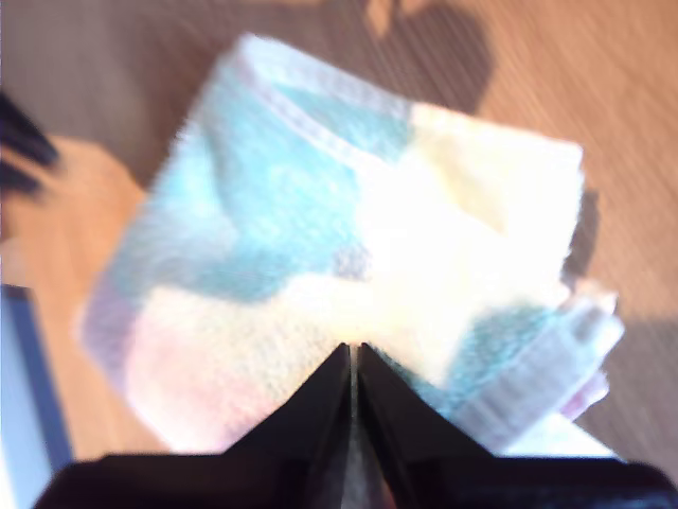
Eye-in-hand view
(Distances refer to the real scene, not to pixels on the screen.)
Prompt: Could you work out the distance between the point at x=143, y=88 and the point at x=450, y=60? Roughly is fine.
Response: around 5 in

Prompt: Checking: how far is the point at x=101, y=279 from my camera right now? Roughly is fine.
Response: around 7 in

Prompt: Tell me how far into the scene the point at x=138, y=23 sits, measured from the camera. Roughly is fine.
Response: around 8 in

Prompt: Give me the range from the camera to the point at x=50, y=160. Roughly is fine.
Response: around 8 in

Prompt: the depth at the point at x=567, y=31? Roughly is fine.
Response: around 6 in

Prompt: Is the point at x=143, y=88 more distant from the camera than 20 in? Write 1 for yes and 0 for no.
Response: 0

